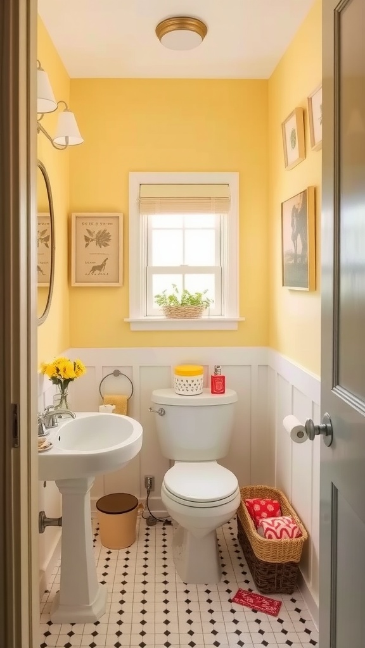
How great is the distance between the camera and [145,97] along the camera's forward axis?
289 cm

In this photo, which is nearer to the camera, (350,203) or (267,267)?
(350,203)

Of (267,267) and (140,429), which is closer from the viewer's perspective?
(140,429)

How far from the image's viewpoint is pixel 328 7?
4.10 feet

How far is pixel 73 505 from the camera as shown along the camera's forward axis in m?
2.09

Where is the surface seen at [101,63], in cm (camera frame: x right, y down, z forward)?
(-44, -142, 269)

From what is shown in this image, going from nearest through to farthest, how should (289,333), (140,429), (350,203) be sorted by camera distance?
(350,203) → (140,429) → (289,333)

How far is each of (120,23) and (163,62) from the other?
43 centimetres

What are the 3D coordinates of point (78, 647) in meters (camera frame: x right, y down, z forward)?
(-0.41, 1.27, 1.94)

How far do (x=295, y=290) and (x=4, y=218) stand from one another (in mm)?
1703

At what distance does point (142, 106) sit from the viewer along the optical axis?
290 cm

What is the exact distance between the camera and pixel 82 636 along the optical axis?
2010 mm

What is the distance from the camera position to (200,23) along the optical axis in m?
2.28

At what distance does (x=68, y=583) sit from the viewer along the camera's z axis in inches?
83.0

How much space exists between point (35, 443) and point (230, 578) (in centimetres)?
172

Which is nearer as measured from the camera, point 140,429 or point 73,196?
point 140,429

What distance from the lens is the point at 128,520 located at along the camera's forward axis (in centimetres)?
264

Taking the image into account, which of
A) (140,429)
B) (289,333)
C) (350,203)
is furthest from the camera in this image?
(289,333)

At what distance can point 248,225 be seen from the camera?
298 centimetres

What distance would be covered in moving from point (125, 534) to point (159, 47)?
255 centimetres

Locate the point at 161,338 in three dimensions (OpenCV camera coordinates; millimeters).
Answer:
(-128, 90, 2980)

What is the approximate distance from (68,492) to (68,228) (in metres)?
1.53

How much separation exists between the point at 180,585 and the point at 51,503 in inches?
29.4
